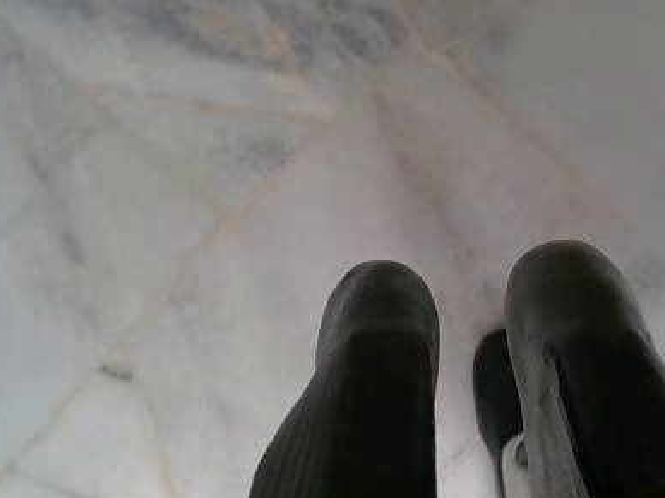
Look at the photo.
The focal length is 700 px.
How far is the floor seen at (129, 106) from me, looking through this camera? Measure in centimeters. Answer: About 69.9 centimeters.
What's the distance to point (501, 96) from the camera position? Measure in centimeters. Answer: About 63.5 centimeters.
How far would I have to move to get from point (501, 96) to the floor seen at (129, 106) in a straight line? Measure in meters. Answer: About 0.350 meters.
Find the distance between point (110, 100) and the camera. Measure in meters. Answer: About 0.703 meters.
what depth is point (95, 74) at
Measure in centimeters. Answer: About 70.8 centimeters.
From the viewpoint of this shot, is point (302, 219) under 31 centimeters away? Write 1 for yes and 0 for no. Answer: 0
